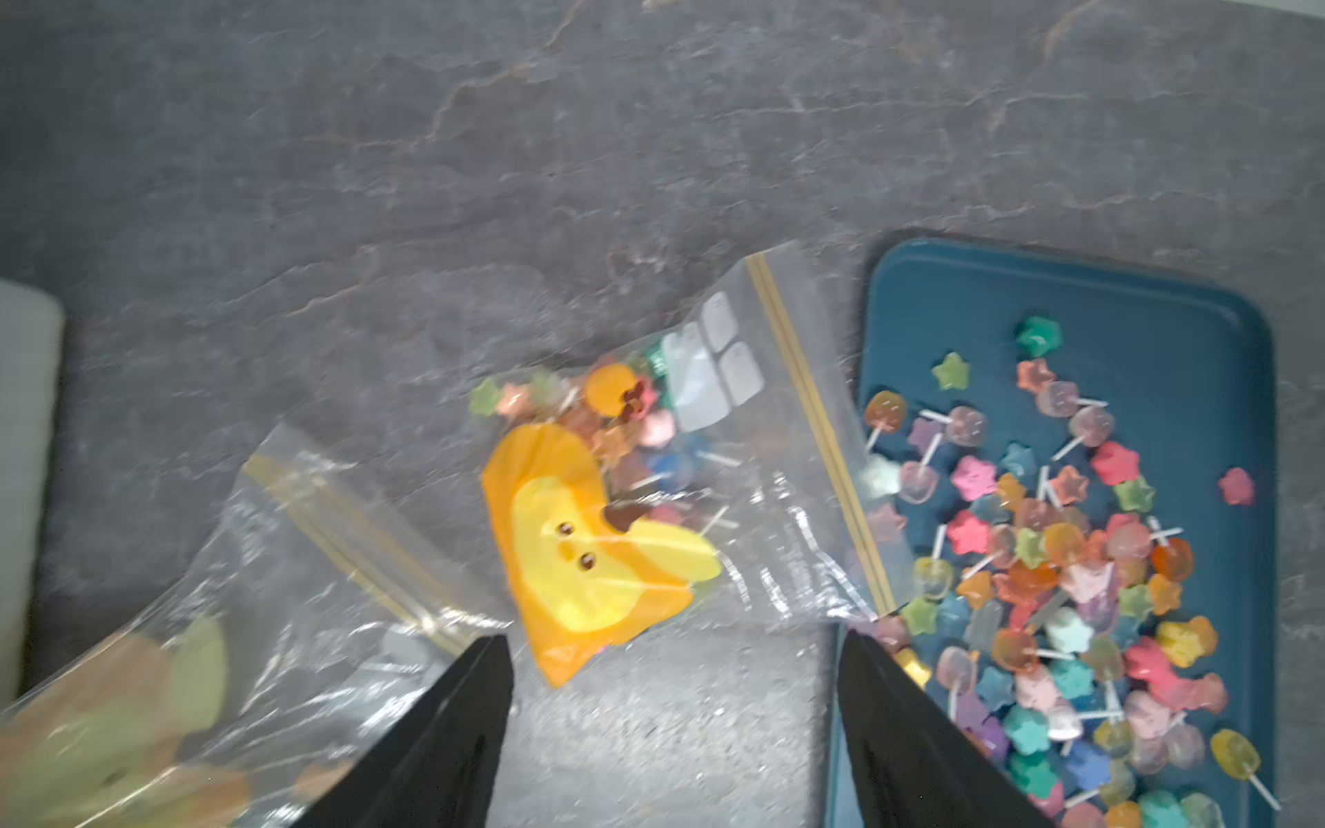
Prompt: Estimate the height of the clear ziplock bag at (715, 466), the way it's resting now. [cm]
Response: I'd say 6.0 cm.

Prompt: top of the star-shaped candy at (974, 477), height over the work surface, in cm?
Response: It reaches 1.6 cm.

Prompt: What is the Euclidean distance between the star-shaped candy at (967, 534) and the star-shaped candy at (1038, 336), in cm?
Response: Best guess: 12.6 cm.

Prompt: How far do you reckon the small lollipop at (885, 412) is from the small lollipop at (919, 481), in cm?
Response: Just about 4.4 cm.

